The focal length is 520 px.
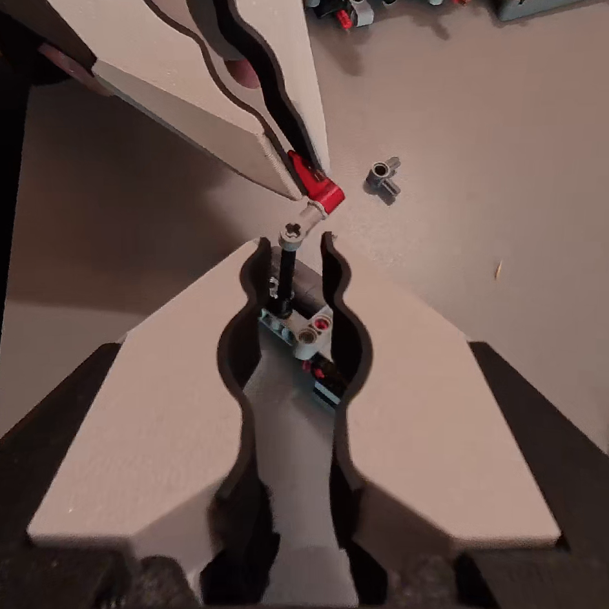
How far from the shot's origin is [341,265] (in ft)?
0.384

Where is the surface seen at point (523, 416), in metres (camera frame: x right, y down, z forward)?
(0.033, 0.017, 0.081)

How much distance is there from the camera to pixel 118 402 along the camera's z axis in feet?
0.266

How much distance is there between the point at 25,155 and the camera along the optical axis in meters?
0.197

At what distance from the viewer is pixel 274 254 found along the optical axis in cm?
19.5

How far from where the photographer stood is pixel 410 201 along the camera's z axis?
215 millimetres

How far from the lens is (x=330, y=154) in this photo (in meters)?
0.217

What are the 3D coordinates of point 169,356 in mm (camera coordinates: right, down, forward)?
(-24, 9, 90)

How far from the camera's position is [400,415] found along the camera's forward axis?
8.0 centimetres

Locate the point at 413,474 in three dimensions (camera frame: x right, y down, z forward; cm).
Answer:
(1.5, 2.3, 7.2)

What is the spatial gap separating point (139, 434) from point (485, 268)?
16.9 centimetres

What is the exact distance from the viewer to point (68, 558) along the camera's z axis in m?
0.061

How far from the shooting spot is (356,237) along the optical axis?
20.7 cm
